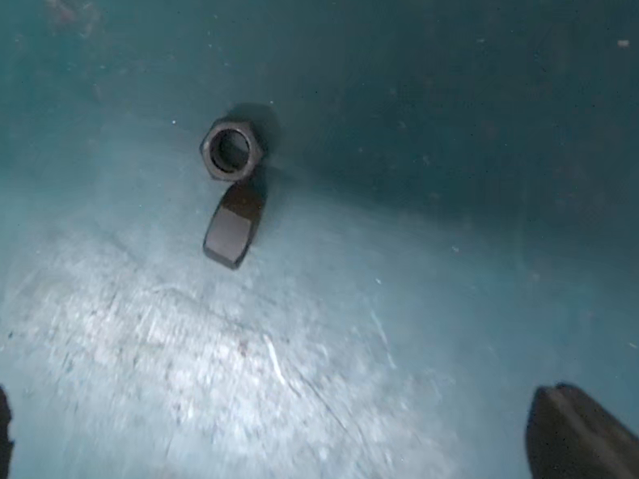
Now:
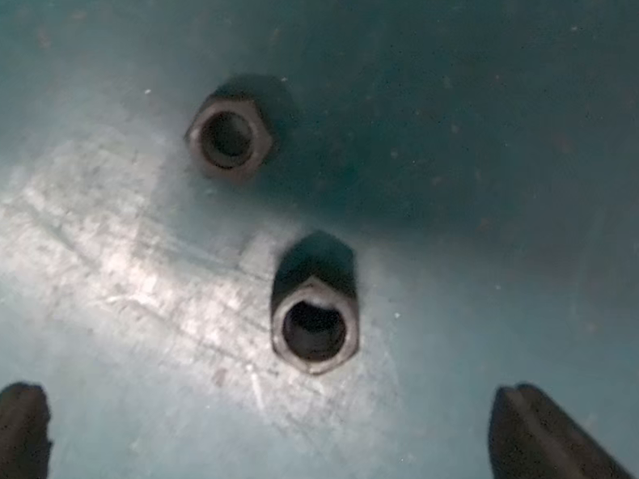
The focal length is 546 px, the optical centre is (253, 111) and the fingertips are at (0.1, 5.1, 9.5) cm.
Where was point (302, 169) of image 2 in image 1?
[290, 169]
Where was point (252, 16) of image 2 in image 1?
[244, 59]
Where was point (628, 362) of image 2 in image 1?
[574, 304]
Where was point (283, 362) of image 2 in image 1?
[292, 330]
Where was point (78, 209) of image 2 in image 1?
[127, 217]
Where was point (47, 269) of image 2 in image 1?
[105, 268]
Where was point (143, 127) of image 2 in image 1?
[171, 149]
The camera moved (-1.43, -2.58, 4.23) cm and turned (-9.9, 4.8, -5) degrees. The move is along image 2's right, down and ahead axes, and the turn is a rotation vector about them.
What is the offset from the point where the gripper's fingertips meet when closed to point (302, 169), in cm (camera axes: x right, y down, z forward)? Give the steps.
Same point in image 1: (290, 169)
Lens distortion: small
Without the rotation = (290, 169) rotated by (9.9, -4.8, 5) degrees = (243, 75)
Shift in y = 75 - 169 = -94 px
Pixels from centre = 75 - 111 = -36 px
Depth = (focal length * move down - pixels from centre * move ahead) / shift = (546 * (-2.58) - (-36) * 4.23) / (-94) = (-1408.68 - (-152.28)) / (-94) = -1256.4 / (-94) = 13.4 cm
Right of the camera = (x - centre x) * depth / focal length = (302 - 253) * 13.4 / 546 = 1.2 cm
Down from the camera = (y - centre y) * depth / focal length = (169 - 111) * 13.4 / 546 = 1.4 cm
From the fingertips = (right, down, depth) - fingertips = (1.2, 1.4, 13.4) - (0.1, 5.1, 9.5) = (1.1, -3.7, 3.9) cm
Between the fingers? no
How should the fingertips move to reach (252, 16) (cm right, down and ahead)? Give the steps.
Same point in image 1: (244, 59)
Lens distortion: small
Without the rotation = (244, 59) rotated by (9.9, -4.8, 5) degrees = (206, -42)
Shift in y = -42 - 16 = -58 px
Pixels from centre = -42 - 111 = -153 px
Depth = (focal length * move down - pixels from centre * move ahead) / shift = (546 * (-2.58) - (-153) * 4.23) / (-58) = (-1408.68 - (-647.19)) / (-58) = -761.49 / (-58) = 13.1 cm
Right of the camera ~ 0.0 cm
Down from the camera ~ -2.1 cm
From the fingertips = (right, down, depth) - fingertips = (0.0, -2.1, 13.1) - (0.1, 5.1, 9.5) = (-0.1, -7.2, 3.6) cm
Between the fingers? no
